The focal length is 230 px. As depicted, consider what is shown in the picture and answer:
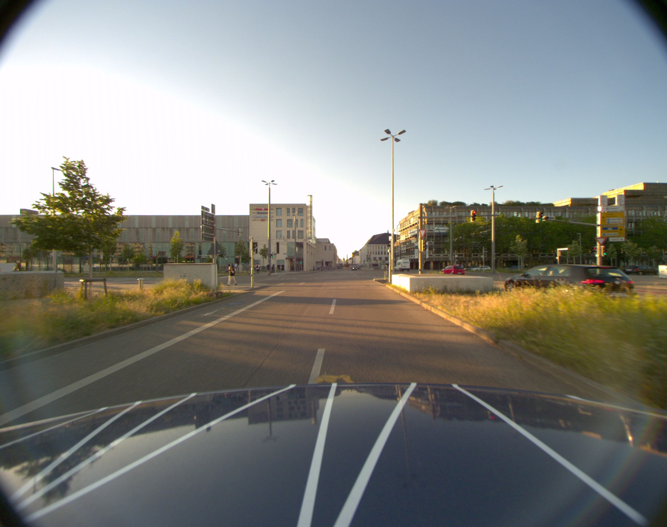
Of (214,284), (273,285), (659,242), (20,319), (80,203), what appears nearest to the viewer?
(20,319)

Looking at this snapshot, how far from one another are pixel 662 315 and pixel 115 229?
16.6 meters

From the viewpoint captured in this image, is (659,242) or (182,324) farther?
(659,242)

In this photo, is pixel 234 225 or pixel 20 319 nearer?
pixel 20 319

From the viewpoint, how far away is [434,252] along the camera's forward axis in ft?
246

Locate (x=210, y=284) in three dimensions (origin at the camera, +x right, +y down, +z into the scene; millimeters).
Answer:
(-6792, 1027, 12829)

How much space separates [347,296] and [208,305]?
6.14 m

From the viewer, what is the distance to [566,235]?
213 feet

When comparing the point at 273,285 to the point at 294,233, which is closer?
the point at 273,285

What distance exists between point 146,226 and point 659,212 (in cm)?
16339

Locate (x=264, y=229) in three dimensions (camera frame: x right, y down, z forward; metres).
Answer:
(-21.93, -11.39, 72.60)

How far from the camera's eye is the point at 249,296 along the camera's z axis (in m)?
12.9

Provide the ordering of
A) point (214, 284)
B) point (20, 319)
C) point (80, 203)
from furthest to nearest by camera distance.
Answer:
point (214, 284)
point (80, 203)
point (20, 319)

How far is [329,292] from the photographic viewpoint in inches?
534

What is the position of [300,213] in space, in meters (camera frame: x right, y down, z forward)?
(-8.81, -13.37, 59.65)

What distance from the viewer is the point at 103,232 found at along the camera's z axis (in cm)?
1012

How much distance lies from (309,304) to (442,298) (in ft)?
18.2

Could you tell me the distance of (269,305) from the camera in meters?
9.76

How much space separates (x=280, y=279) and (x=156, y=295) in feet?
50.6

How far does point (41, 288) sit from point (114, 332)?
1359cm

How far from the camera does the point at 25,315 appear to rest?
22.9 ft

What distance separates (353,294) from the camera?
12441 millimetres

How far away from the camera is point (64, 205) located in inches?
356
